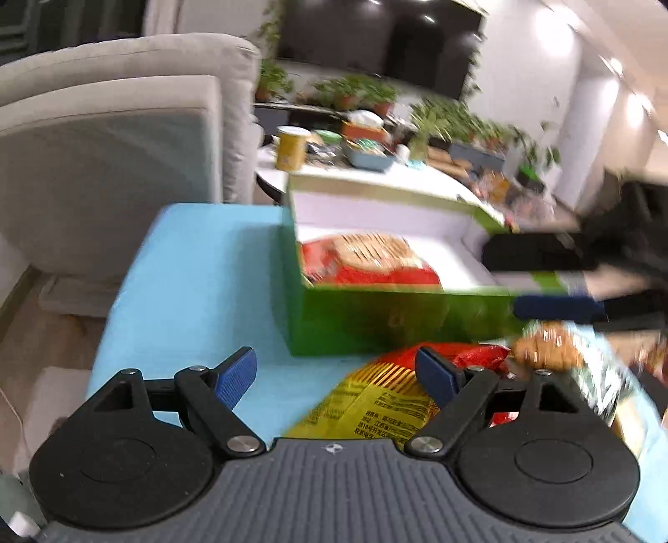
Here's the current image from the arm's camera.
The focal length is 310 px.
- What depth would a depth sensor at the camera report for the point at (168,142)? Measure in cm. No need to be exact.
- In this image, the depth of the point at (168,142) is roughly 30 centimeters.
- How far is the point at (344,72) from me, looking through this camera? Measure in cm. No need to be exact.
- The camera sees the point at (344,72) at a depth of 199 centimeters.
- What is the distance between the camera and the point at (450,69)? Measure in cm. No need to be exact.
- Looking through the camera, the point at (450,69) is about 203 centimeters away.
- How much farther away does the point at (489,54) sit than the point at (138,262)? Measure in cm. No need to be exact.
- The point at (489,54) sits deeper in the scene than the point at (138,262), by 170 centimeters.
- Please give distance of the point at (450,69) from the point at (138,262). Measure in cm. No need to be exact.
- The point at (138,262) lies at a distance from the point at (450,69) of about 273 centimeters.
